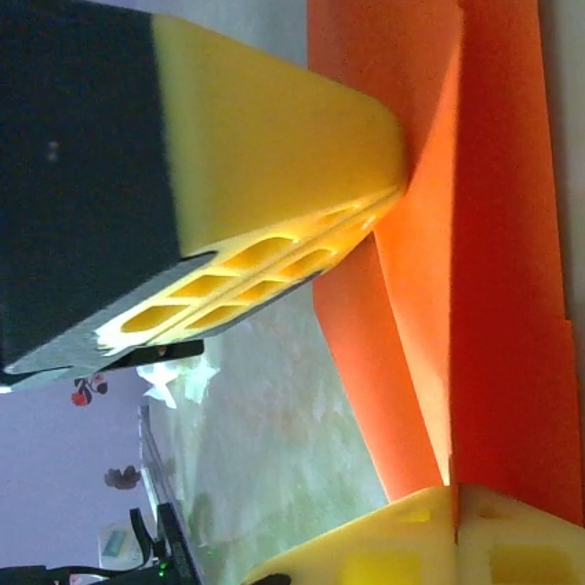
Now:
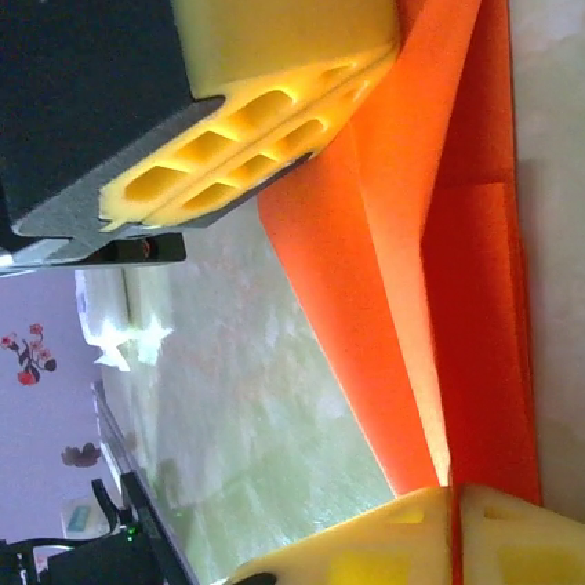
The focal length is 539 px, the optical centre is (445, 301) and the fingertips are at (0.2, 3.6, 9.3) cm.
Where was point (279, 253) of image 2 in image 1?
[325, 332]
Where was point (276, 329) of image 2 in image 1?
[324, 405]
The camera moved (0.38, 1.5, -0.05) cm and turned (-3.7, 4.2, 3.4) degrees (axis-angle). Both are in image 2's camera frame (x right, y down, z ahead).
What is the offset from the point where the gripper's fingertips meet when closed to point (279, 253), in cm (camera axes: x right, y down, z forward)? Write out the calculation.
In image 1: (325, 332)
Lens distortion: small
Without the rotation = (325, 332) rotated by (3.7, -4.2, -3.4) degrees = (284, 306)
Parallax in y = 306 − 253 = 53 px
Pixels from centre = 306 − 301 = 5 px
Depth = (focal length × move down − pixels from centre × move ahead) / parallax = (539 × 1.5 − 5 × (-0.05)) / 53 = (808.5 − (-0.25)) / 53 = 808.75 / 53 = 15.3 cm
Right of the camera = (x − centre x) × depth / focal length = (279 − 445) × 15.3 / 539 = -4.7 cm
Down from the camera = (y − centre y) × depth / focal length = (253 − 301) × 15.3 / 539 = -1.4 cm
From the fingertips = (right, down, depth) − fingertips = (-4.7, -1.4, 15.3) − (0.2, 3.6, 9.3) = (-4.9, -5.0, 6.0) cm
Between the fingers? no
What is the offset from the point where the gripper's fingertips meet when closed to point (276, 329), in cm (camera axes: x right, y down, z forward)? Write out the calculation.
In image 1: (324, 405)
Lens distortion: small
Without the rotation = (324, 405) rotated by (3.7, -4.2, -3.4) degrees = (289, 379)
Parallax in y = 379 − 329 = 50 px
Pixels from centre = 379 − 301 = 78 px
Depth = (focal length × move down − pixels from centre × move ahead) / parallax = (539 × 1.5 − 78 × (-0.05)) / 50 = (808.5 − (-3.9)) / 50 = 812.4 / 50 = 16.2 cm
Right of the camera = (x − centre x) × depth / focal length = (276 − 445) × 16.2 / 539 = -5.1 cm
Down from the camera = (y − centre y) × depth / focal length = (329 − 301) × 16.2 / 539 = 0.8 cm
From the fingertips = (right, down, depth) − fingertips = (-5.1, 0.8, 16.2) − (0.2, 3.6, 9.3) = (-5.3, -2.8, 6.9) cm
Between the fingers? no
